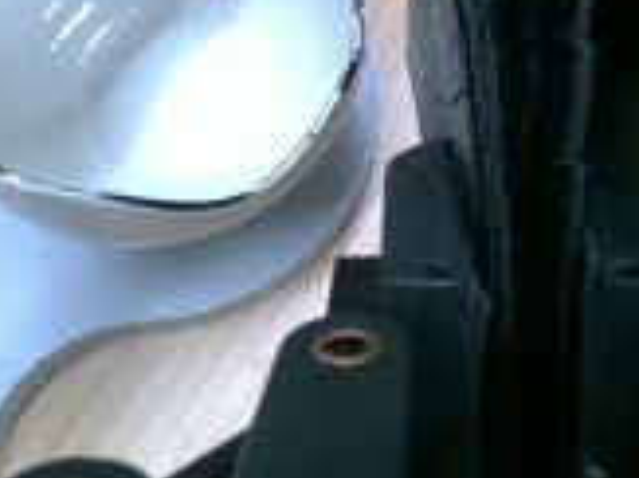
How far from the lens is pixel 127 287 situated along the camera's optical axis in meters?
0.297

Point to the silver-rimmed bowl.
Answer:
(139,25)

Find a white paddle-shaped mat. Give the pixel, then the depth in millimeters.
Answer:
(25, 334), 294 millimeters

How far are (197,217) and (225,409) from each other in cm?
8.4

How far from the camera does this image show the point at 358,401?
6.7cm

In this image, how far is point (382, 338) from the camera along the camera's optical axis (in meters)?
0.074

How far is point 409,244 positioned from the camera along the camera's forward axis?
8.6cm

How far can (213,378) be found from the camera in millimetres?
300

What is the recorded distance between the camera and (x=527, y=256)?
8.6cm

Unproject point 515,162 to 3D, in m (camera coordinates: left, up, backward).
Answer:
(-0.021, 0.008, -0.090)

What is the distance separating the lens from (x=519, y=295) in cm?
8.6

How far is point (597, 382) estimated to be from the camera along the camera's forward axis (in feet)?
0.256

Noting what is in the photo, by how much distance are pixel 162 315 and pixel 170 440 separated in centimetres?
4.1

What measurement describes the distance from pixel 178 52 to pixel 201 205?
0.326 feet

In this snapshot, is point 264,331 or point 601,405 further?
point 264,331

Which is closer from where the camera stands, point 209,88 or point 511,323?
point 511,323

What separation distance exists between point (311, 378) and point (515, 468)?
0.094 feet

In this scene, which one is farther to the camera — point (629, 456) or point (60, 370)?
point (60, 370)

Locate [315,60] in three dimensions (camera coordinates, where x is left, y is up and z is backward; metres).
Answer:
(0.001, 0.061, -0.287)
